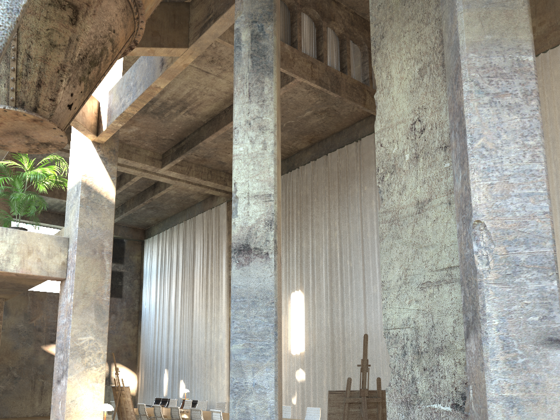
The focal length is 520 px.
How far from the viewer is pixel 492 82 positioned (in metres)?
2.40

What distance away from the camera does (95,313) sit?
840cm

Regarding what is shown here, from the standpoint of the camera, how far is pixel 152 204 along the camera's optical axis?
2364 cm

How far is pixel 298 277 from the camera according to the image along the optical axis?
16.9m

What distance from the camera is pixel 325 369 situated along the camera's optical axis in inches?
595

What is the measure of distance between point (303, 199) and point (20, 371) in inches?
593

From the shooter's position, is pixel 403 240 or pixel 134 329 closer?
pixel 403 240

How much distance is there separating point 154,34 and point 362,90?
28.6 ft

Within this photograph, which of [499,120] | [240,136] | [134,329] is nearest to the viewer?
[499,120]

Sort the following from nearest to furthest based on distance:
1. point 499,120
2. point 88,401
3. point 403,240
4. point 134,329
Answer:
point 499,120 → point 403,240 → point 88,401 → point 134,329

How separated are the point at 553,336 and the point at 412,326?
126 centimetres

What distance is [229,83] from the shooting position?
566 inches

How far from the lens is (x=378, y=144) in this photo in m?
3.82

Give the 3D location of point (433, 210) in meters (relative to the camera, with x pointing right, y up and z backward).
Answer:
(0.97, -0.01, -3.33)

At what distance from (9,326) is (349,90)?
59.1 ft

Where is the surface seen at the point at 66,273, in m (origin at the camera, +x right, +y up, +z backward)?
(-3.59, -1.07, -8.68)

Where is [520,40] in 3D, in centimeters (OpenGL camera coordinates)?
(108, 75, -245)

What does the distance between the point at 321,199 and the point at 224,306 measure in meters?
6.25

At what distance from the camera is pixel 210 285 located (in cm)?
2103

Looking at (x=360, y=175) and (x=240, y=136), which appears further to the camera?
(x=360, y=175)

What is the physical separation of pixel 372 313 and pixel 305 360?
3022 millimetres

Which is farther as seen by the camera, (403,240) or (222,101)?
(222,101)

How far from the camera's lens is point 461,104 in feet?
8.02
